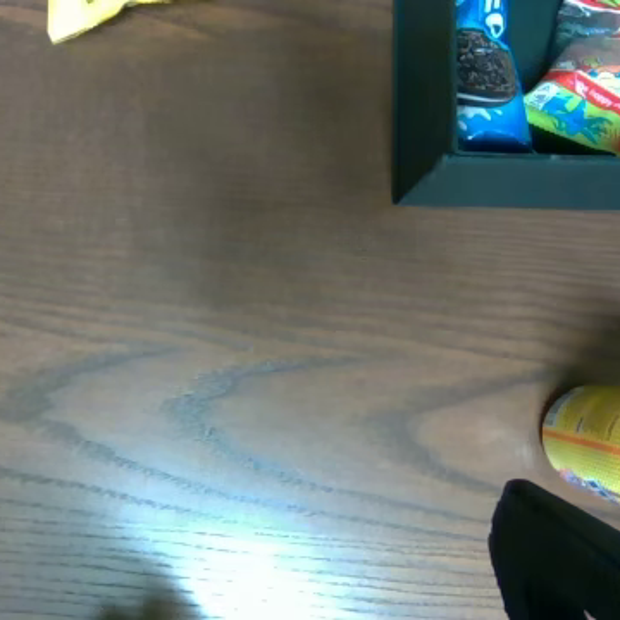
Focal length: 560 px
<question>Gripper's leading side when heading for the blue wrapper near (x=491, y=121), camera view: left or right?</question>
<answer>right</answer>
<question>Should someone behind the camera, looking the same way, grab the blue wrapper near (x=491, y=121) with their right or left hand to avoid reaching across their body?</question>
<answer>right</answer>
